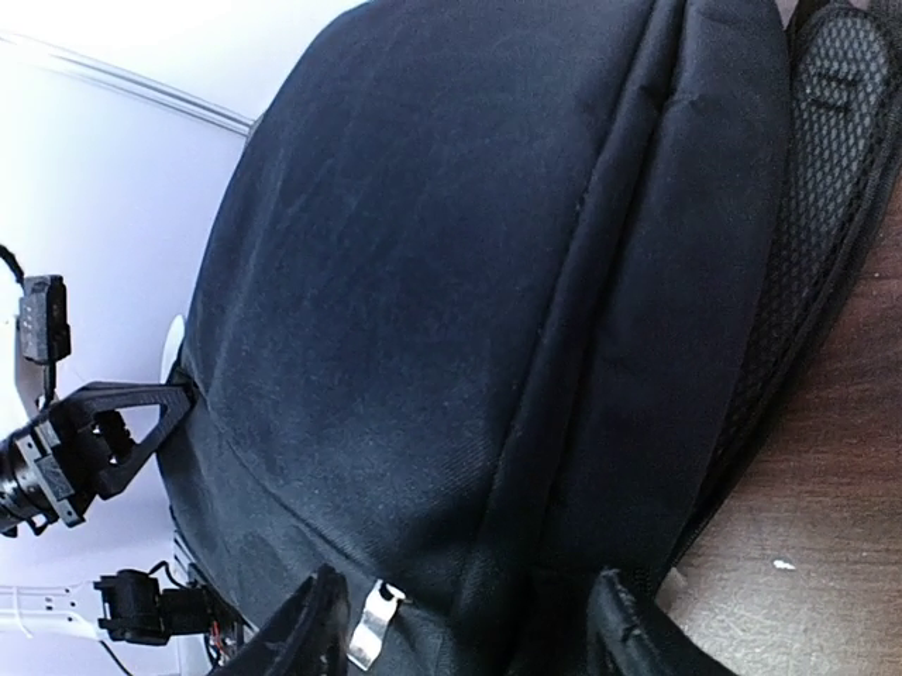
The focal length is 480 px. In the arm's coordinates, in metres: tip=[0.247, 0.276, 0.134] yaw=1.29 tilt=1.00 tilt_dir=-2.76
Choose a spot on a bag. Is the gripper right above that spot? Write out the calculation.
Bag: pixel (474, 309)
Where the gripper would land: (547, 568)
Error right in the picture: about -0.013 m
Error up in the picture: about 0.072 m
Picture right, in the arm's axes = (cos(yaw), sin(yaw)) = (cos(1.29), sin(1.29)) = (0.277, 0.961)
Picture up, in the arm's axes = (-sin(yaw), cos(yaw)) = (-0.961, 0.277)
Move = error right * picture right + error up * picture up = -0.013 * (0.277, 0.961) + 0.072 * (-0.961, 0.277) = (-0.073, 0.007) m
Target = tip + move = (0.247, 0.276) + (-0.073, 0.007) = (0.174, 0.283) m
Distance to move = sqrt((-0.073)^2 + 0.007^2) = 0.073 m
Lined up (within 0.02 m)? 0.073 >= 0.02, so no
